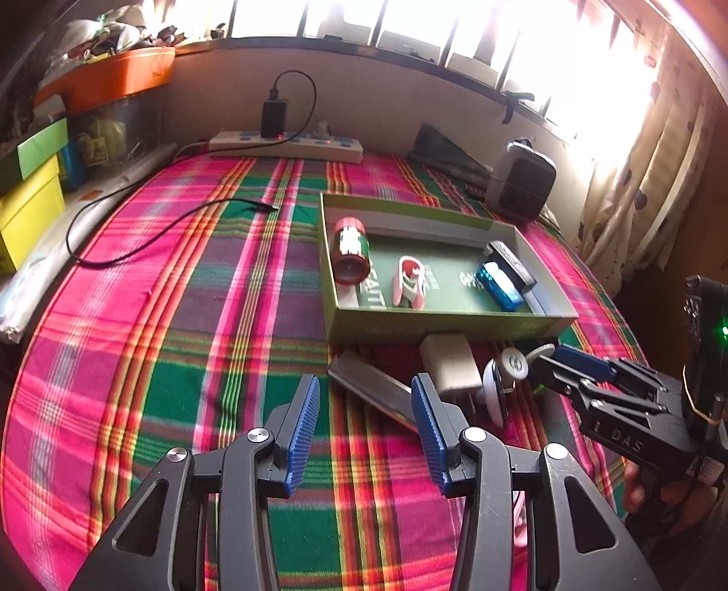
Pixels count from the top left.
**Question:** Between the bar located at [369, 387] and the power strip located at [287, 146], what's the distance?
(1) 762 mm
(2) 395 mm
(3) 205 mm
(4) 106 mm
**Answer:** 2

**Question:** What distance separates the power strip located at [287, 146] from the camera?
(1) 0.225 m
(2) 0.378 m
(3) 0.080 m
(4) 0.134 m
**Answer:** 2

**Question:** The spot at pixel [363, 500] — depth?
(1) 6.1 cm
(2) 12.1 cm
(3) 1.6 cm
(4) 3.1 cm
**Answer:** 2

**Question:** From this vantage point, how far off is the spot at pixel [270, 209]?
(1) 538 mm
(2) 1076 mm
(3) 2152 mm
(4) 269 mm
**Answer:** 4

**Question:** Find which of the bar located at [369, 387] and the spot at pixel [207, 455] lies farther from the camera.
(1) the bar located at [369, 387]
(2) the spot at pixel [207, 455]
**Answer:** 1

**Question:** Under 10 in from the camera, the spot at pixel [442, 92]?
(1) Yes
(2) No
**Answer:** 2

